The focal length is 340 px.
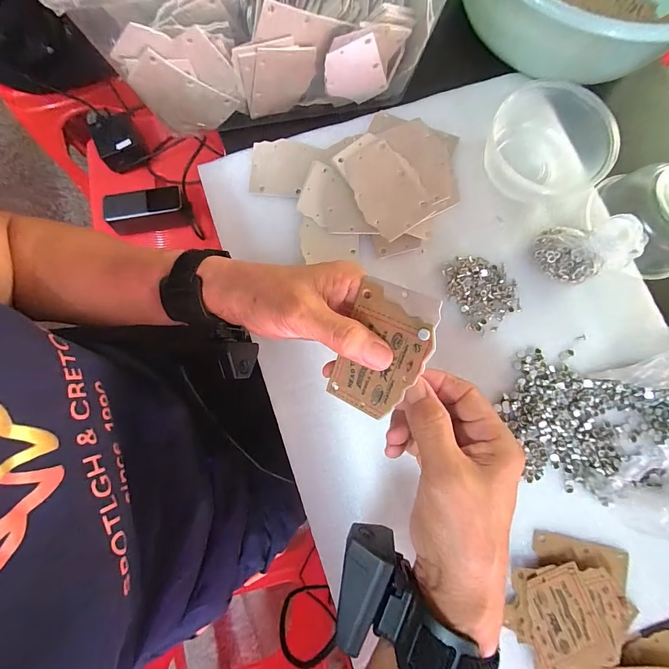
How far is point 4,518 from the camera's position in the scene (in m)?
0.158

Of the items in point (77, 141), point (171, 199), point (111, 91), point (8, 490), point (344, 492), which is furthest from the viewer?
point (77, 141)

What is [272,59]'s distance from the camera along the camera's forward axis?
289 mm

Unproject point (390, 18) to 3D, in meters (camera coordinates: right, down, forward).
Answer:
(0.046, -0.263, 0.286)

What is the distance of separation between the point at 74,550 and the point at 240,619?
1051 millimetres

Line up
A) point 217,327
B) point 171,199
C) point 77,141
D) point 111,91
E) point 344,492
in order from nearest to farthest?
point 217,327 → point 344,492 → point 171,199 → point 111,91 → point 77,141

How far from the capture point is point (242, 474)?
37.5cm

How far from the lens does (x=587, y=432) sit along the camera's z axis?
0.298 metres

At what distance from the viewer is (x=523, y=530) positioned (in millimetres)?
290

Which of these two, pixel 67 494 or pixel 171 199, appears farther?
pixel 171 199

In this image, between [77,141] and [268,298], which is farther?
[77,141]

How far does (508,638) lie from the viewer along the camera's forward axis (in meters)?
0.271

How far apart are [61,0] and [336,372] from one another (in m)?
0.291

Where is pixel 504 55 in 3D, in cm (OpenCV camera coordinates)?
(18.3, -30.0, 36.8)

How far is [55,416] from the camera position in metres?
0.193

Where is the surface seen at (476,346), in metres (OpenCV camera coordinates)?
(0.131, 0.012, 0.317)

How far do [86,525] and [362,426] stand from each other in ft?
0.646

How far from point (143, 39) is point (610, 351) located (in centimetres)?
47.1

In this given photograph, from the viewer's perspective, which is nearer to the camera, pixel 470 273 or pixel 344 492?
pixel 344 492

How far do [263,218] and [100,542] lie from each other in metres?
0.279

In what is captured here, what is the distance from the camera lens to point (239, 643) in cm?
91.8

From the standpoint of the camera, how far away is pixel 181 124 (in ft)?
1.127

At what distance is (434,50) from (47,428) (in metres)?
0.546
